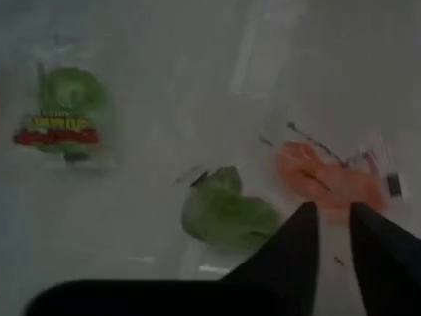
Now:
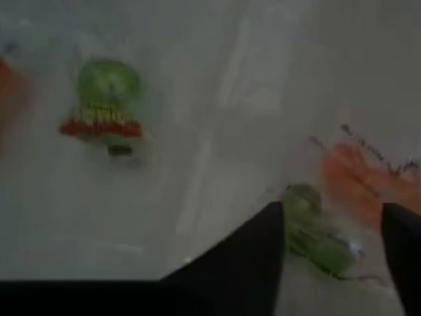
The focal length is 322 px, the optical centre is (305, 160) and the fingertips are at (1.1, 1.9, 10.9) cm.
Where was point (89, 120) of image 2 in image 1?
[43, 129]
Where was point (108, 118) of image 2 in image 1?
[62, 126]
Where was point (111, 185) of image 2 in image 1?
[68, 192]
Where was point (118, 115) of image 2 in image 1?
[73, 123]
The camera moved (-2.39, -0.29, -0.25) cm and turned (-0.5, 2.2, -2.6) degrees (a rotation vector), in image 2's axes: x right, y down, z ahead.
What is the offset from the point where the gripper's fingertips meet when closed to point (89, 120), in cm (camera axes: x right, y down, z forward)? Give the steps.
In image 1: (43, 129)
Lens distortion: small
With the camera's turn undone = (43, 129) rotated by (0.5, -2.2, 2.6) degrees = (23, 113)
Parallax in x = 23 - 89 = -66 px
Pixels from centre = 23 - 305 = -282 px
Depth = (focal length * move right - pixels from centre * move ahead) / parallax = (322 * (-2.39) - (-282) * (-0.25)) / (-66) = (-769.58 - 70.5) / (-66) = -840.08 / (-66) = 12.7 cm
Right of the camera = (x - centre x) * depth / focal length = (89 - 305) * 12.7 / 322 = -8.5 cm
Down from the camera = (y - centre y) * depth / focal length = (120 - 160) * 12.7 / 322 = -1.6 cm
From the fingertips = (right, down, depth) - fingertips = (-8.5, -1.6, 12.7) - (1.1, 1.9, 10.9) = (-9.6, -3.5, 1.8) cm
Between the fingers? no
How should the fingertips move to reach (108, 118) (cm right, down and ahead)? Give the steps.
In image 1: (62, 126)
Lens distortion: small
With the camera's turn undone = (62, 126) rotated by (0.5, -2.2, 2.6) degrees = (44, 110)
Parallax in x = 44 - 108 = -64 px
Pixels from centre = 44 - 305 = -261 px
Depth = (focal length * move right - pixels from centre * move ahead) / parallax = (322 * (-2.39) - (-261) * (-0.25)) / (-64) = (-769.58 - 65.25) / (-64) = -834.83 / (-64) = 13.0 cm
Right of the camera = (x - centre x) * depth / focal length = (108 - 305) * 13.0 / 322 = -8.0 cm
Down from the camera = (y - centre y) * depth / focal length = (118 - 160) * 13.0 / 322 = -1.7 cm
From the fingertips = (right, down, depth) - fingertips = (-8.0, -1.7, 13.0) - (1.1, 1.9, 10.9) = (-9.1, -3.6, 2.1) cm
Between the fingers? no
